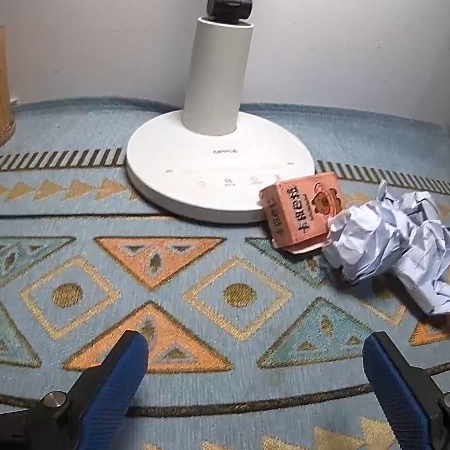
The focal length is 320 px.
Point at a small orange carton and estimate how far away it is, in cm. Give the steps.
Location: (300, 208)
Endpoints: (296, 178), (311, 250)
Apparent size = sqrt((311 - 296)^2 + (250 - 178)^2) = 74 px
Real size ≈ 4.8 cm
Distance = focal length * real size / apparent size = 320 * 4.8 / 74 = 20.8 cm
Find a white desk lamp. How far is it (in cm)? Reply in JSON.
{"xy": [202, 161], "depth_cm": 23.7}
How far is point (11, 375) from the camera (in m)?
0.119
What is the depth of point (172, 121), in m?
0.271
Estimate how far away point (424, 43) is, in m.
0.281
